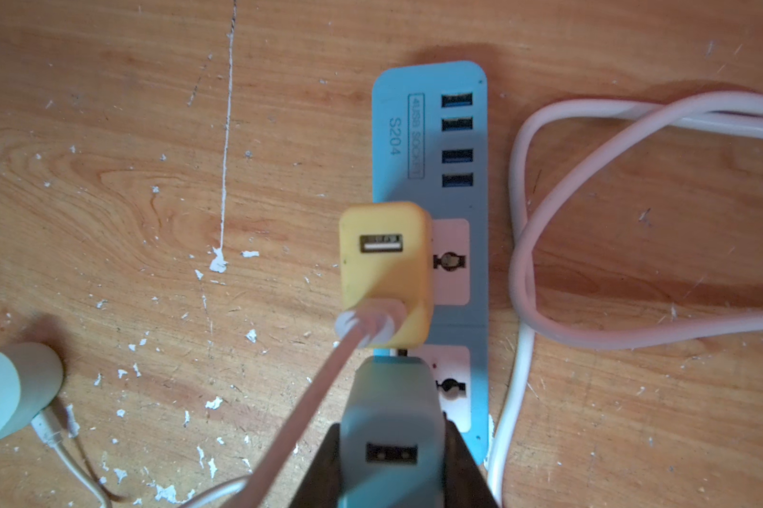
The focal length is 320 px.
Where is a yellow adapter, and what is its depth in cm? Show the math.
Pixel: (385, 232)
Opposite edges: (341, 276), (431, 274)
Span in pixels = √((431 − 341)² + (276 − 274)²) = 90 px
Physical span ≈ 2.7 cm
Distance from the camera = focal length × physical span / span in pixels = 320 × 2.7 / 90 = 9.6 cm
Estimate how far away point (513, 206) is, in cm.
15.7
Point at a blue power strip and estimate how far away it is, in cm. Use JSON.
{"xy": [429, 108], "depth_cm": 13.5}
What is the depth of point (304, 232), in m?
0.179
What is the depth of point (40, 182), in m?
0.207
